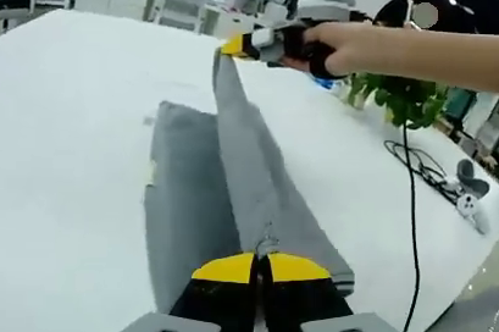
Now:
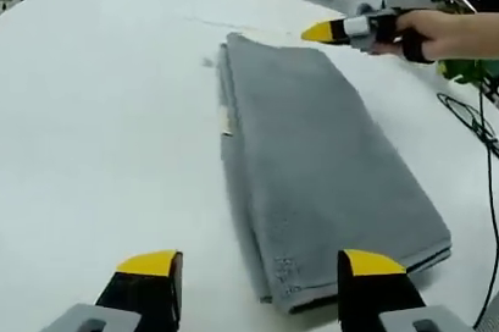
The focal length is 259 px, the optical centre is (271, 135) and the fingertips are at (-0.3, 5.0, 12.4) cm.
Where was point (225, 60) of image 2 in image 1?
[163, 120]
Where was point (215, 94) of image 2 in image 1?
[149, 150]
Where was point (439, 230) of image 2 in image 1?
[340, 267]
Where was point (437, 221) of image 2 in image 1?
[338, 262]
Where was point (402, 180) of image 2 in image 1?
[304, 225]
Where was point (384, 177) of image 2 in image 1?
[286, 223]
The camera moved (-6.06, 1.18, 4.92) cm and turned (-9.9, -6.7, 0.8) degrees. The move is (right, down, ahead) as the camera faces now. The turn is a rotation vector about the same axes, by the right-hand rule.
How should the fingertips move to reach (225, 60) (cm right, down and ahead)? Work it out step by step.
Match in image 1: (163, 120)
Lens distortion: too large to triangulate
Depth ≈ 33.4 cm
Right of the camera ≈ -6.2 cm
Down from the camera ≈ -10.1 cm
From the fingertips = (right, down, depth) - fingertips = (-6.2, -10.1, 33.4) - (-0.3, 5.0, 12.4) = (-5.9, -15.1, 21.0) cm
Between the fingers? no
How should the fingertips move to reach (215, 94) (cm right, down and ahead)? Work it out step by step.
Match in image 1: (149, 150)
Lens distortion: too large to triangulate
Depth ≈ 27.9 cm
Right of the camera ≈ -6.2 cm
Down from the camera ≈ -4.5 cm
From the fingertips = (right, down, depth) - fingertips = (-6.2, -4.5, 27.9) - (-0.3, 5.0, 12.4) = (-5.9, -9.5, 15.5) cm
Between the fingers? no
